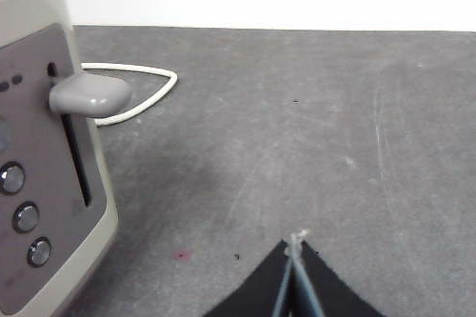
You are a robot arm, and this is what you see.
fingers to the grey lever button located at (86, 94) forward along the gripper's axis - 8.1 cm
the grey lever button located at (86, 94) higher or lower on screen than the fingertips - higher
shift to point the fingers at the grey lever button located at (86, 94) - 9.8 cm left and 3.1 cm up
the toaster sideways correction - 11.8 cm left
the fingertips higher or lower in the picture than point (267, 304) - higher
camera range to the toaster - 20.8 cm
